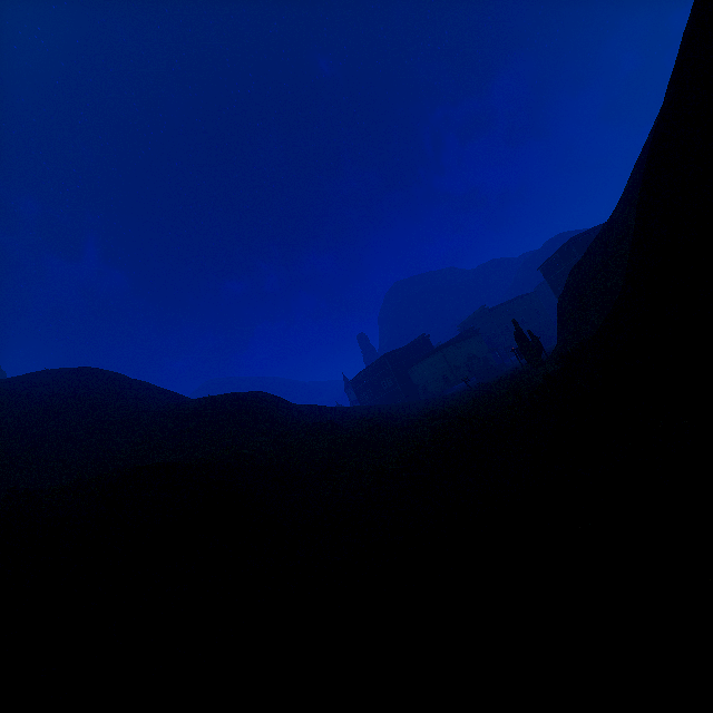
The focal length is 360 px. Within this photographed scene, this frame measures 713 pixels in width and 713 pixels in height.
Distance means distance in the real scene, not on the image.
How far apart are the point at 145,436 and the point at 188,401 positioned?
11.4 meters

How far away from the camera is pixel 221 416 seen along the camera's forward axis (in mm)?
28688

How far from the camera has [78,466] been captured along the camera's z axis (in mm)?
21250

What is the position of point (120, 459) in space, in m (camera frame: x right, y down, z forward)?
(-14.93, 6.53, 22.59)

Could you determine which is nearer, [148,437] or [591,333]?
[591,333]

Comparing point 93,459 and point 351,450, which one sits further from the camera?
point 93,459

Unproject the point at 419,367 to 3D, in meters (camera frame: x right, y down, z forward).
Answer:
(10.96, 1.84, 62.06)

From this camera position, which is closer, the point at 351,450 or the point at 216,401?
the point at 351,450

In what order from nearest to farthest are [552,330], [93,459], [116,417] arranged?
1. [93,459]
2. [116,417]
3. [552,330]

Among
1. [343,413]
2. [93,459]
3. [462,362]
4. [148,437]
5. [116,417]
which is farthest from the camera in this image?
[462,362]

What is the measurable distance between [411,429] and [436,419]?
1901 millimetres

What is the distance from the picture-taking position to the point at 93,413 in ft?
98.3

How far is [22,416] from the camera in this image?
28312 millimetres

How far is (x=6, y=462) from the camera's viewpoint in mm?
20375

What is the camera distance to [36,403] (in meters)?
31.3

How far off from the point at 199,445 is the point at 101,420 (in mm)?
10334

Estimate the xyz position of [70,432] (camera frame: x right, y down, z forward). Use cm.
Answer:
(-2040, 545, 2545)

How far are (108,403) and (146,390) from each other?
7.50 meters

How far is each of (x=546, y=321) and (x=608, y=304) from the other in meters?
60.4

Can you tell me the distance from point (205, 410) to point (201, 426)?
3.72 metres

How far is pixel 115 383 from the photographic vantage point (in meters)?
38.9

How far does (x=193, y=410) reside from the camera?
100 ft

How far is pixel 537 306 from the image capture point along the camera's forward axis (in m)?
73.9
